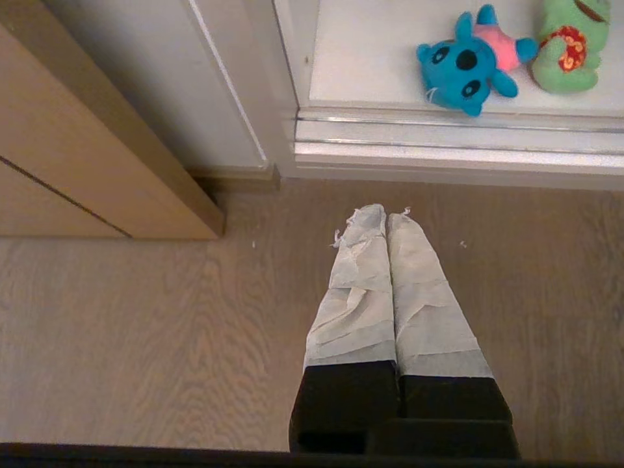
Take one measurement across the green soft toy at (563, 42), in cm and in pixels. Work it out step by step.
Actual size ≈ 10.9 cm
Endpoints: (539, 38), (601, 50)
Size in the image = √((601 − 539)² + (50 − 38)²) = 63 px
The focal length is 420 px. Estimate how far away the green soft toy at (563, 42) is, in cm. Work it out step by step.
Depth = focal length × actual size / size in the image = 420 × 10.9 / 63 = 72.7 cm
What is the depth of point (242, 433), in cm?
64.8
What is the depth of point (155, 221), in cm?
65.1
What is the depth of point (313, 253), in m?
0.741
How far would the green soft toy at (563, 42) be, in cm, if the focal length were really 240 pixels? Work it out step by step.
Depth = focal length × actual size / size in the image = 240 × 10.9 / 63 = 41.5 cm
